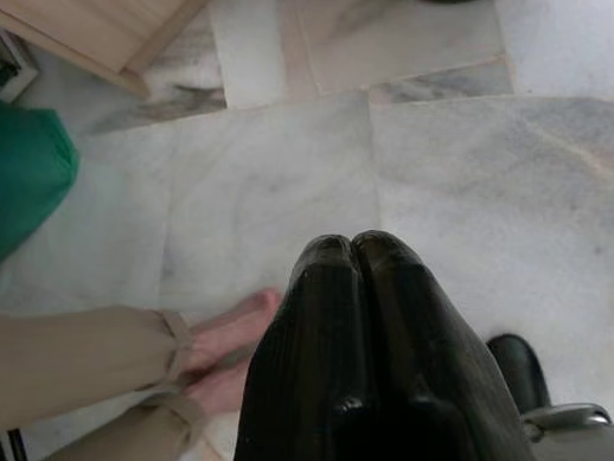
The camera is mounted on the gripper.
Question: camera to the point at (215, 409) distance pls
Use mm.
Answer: Close to 693mm.

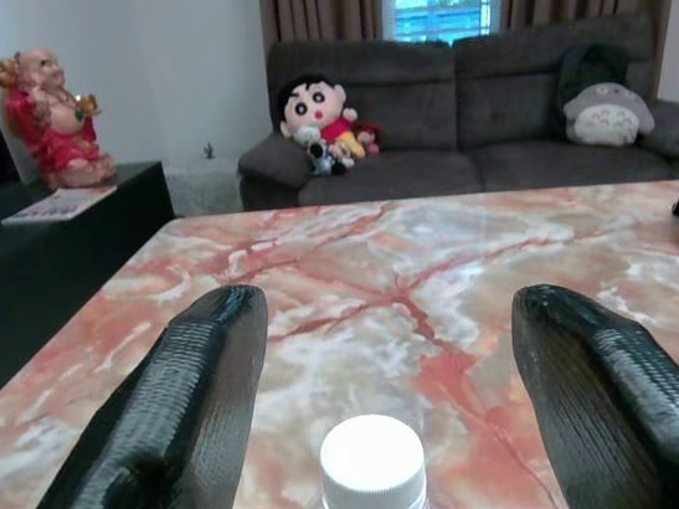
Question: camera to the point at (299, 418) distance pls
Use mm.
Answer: Close to 351mm.

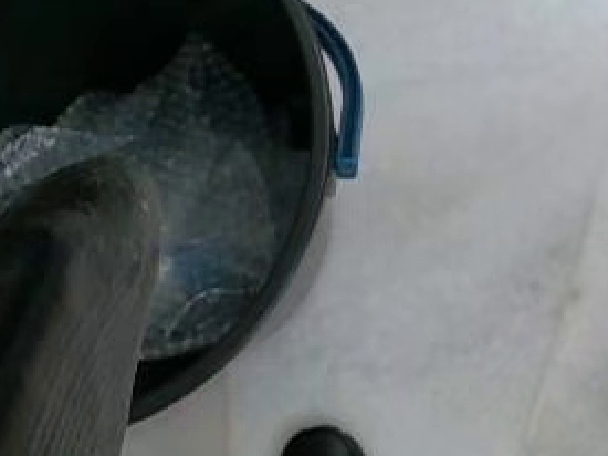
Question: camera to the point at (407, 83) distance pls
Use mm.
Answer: Close to 712mm.

